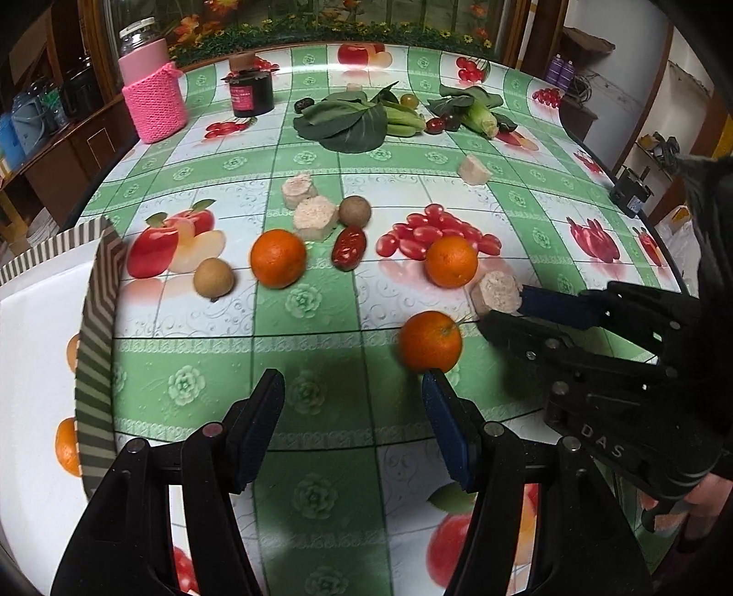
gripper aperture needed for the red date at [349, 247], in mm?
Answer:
17
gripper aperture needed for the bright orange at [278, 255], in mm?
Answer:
30
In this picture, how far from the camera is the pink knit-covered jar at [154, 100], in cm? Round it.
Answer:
22
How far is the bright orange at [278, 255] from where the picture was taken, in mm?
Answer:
139
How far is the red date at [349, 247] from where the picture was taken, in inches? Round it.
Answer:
6
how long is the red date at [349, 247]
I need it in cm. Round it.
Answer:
3
